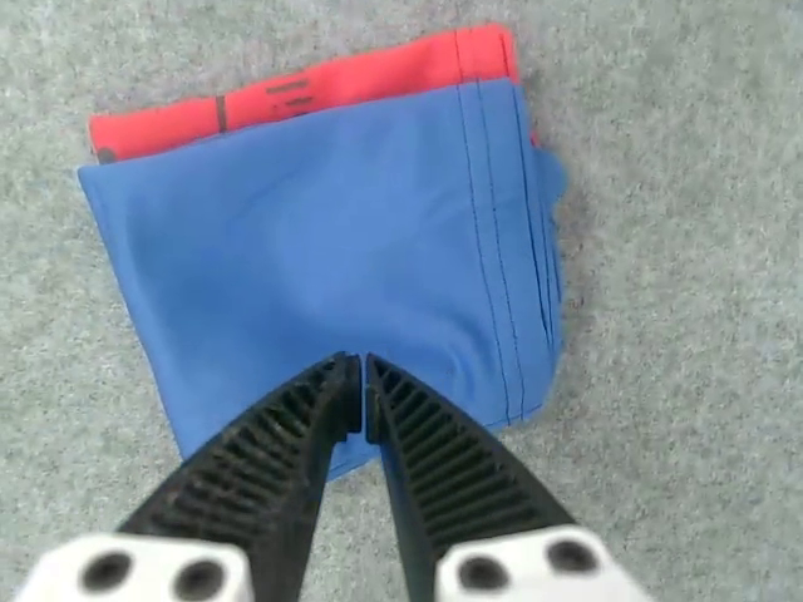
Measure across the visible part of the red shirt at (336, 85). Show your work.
True size ≈ 17.0 cm
Opposite edges: (89, 134), (515, 50)
Size in pixels = √((515 - 89)² + (134 - 50)²) = 434 px
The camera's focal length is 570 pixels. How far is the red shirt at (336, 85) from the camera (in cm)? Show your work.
Depth = focal length × true size / size in pixels = 570 × 17.0 / 434 = 22.3 cm
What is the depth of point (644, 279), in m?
0.262
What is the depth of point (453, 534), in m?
0.084
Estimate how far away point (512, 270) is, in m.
0.214
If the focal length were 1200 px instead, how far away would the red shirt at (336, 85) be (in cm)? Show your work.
Depth = focal length × true size / size in pixels = 1200 × 17.0 / 434 = 47.0 cm
